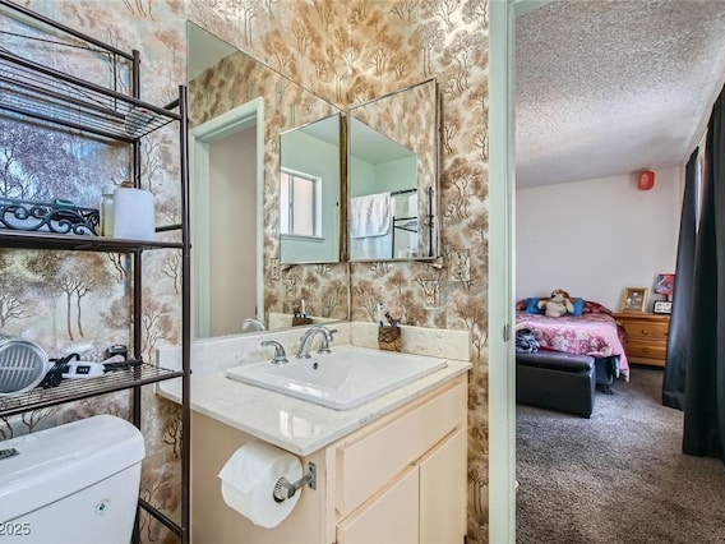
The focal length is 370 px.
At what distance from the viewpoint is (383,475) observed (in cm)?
97

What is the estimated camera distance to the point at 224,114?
1362 millimetres

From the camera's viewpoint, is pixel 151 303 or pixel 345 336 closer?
pixel 151 303

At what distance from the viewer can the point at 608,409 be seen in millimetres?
3092

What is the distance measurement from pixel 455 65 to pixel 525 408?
2757 mm

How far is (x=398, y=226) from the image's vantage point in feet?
5.46

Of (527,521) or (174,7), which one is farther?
(527,521)

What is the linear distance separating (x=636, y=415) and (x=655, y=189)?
10.6 feet

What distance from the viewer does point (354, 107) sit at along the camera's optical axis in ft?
5.92

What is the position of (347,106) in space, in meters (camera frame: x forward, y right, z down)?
(1.84, -0.07, -0.83)

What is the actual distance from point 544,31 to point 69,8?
225cm

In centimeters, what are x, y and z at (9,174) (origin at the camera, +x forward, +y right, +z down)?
(87, -83, -23)

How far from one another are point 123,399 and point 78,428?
0.17 metres

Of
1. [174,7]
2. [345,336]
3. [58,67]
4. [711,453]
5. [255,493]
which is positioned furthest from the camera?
[711,453]

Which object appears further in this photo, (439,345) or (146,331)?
(439,345)

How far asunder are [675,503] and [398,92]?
244 cm

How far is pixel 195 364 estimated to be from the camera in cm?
120

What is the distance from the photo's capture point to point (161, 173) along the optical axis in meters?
1.13

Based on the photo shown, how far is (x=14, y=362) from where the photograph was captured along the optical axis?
0.72 meters

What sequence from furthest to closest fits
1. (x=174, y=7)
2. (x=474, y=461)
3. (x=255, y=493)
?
1. (x=474, y=461)
2. (x=174, y=7)
3. (x=255, y=493)

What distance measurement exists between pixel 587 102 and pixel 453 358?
2.63 m

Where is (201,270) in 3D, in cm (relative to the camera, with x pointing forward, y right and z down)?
(127, -56, -1)

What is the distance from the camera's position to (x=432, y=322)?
5.08 ft
